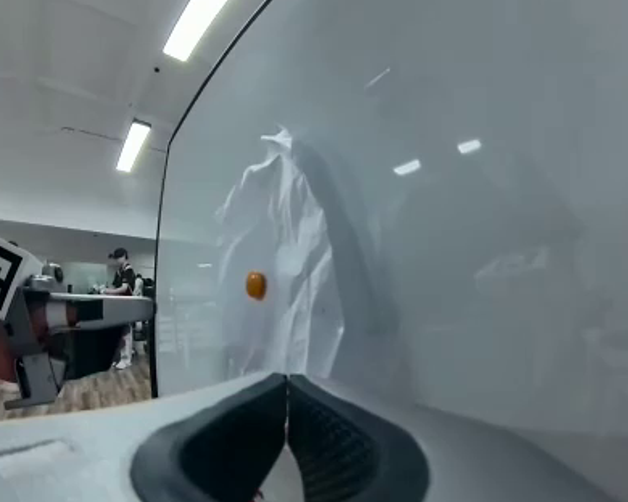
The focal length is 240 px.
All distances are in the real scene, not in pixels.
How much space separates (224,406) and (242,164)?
0.315 metres

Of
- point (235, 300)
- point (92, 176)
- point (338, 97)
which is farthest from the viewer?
point (92, 176)

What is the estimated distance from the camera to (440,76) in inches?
5.61

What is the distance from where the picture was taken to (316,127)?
22.5cm

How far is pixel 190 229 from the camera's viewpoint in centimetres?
45.5

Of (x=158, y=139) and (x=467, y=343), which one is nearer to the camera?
(x=467, y=343)

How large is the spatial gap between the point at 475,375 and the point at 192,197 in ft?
1.757

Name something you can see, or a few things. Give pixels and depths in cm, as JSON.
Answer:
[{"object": "sheet", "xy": [287, 253], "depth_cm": 21.6}, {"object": "magnet", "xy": [253, 283], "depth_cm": 26.2}]

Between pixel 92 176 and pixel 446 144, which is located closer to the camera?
pixel 446 144

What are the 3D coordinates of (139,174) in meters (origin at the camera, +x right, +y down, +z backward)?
(-3.139, -1.414, -3.654)

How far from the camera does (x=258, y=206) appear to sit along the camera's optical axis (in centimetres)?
27.1

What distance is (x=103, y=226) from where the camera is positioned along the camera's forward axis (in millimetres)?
3283

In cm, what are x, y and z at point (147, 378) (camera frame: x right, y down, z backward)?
(-214.4, 169.3, -252.2)

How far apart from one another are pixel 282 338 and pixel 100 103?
4154 mm

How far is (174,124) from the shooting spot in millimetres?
3056

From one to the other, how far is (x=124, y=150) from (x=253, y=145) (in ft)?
10.273

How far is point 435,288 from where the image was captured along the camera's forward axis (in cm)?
13.9

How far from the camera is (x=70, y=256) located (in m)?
3.287
